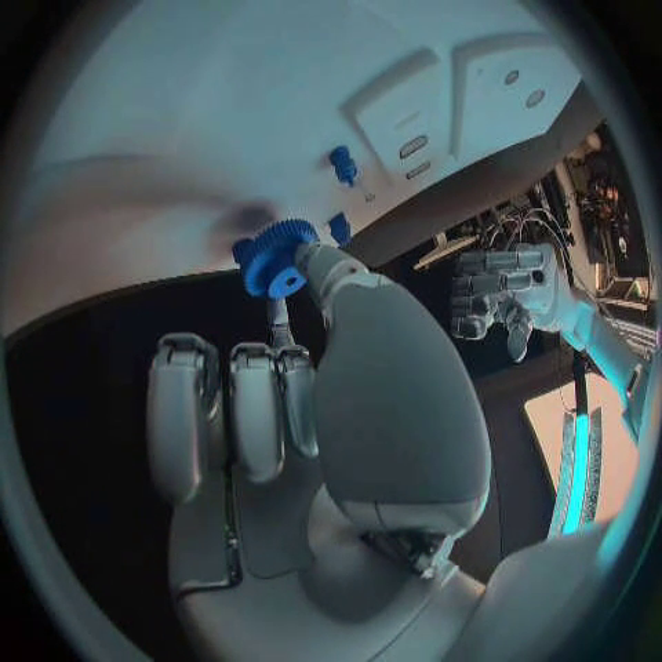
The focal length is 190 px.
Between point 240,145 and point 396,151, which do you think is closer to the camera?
point 240,145

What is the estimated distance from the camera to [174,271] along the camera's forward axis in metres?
0.120

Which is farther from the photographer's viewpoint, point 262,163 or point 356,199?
point 356,199

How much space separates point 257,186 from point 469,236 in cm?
156.0

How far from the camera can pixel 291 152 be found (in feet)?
0.272

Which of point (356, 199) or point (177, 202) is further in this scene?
point (356, 199)

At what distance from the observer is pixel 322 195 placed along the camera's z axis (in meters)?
0.136

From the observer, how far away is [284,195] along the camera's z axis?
0.116m

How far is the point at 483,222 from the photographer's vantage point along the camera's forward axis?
958 millimetres

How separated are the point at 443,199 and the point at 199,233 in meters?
0.322

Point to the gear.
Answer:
(280,258)

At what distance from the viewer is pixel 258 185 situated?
0.313 feet

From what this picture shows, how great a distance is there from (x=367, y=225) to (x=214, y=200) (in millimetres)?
201

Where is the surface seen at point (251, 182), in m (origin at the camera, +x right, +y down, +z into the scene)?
(-0.043, -0.069, 0.090)

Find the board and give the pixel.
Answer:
(207,98)

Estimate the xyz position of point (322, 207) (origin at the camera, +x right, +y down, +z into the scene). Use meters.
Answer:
(-0.004, -0.088, 0.153)

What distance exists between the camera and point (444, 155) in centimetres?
11.9

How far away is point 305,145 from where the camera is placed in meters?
0.082

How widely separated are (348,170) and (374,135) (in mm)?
24
